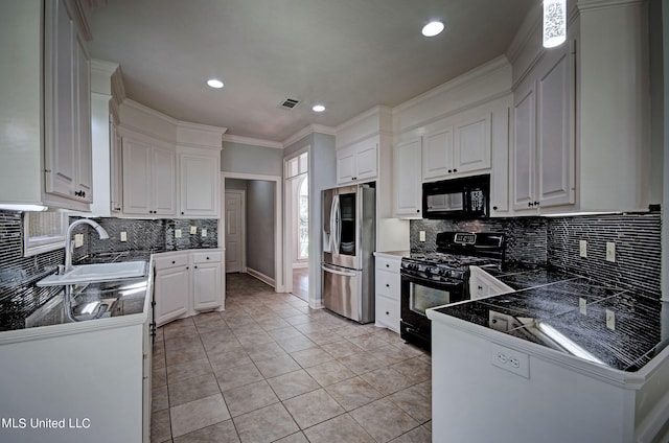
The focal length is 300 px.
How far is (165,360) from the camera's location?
273 cm

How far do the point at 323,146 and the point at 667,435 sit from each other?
406 centimetres

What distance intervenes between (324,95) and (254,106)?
34.7 inches

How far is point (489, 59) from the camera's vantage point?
255 centimetres

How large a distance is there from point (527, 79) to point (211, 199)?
152 inches

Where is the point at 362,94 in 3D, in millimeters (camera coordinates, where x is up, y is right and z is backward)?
(1401, 306, -3279)

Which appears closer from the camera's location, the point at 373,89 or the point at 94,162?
the point at 94,162

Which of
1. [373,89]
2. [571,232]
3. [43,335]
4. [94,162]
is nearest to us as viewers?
[43,335]

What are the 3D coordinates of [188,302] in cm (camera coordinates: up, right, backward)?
(-109, -196, -399)

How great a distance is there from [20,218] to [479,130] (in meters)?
3.46

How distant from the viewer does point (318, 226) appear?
172 inches

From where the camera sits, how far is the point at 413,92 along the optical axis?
323 cm

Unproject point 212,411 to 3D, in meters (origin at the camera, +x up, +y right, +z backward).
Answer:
(-1.29, -0.83, -2.03)

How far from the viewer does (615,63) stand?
1442mm

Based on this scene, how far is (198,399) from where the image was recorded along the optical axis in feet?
7.08

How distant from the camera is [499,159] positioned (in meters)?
2.60

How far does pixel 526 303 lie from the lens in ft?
4.49

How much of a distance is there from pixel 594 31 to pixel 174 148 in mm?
4287

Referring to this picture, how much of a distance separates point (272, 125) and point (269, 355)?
304 cm

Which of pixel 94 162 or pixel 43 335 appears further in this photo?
pixel 94 162

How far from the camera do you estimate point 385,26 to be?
2.12 metres

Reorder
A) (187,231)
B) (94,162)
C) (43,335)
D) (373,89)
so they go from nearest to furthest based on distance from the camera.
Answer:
1. (43,335)
2. (94,162)
3. (373,89)
4. (187,231)

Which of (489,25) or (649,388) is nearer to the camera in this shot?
(649,388)
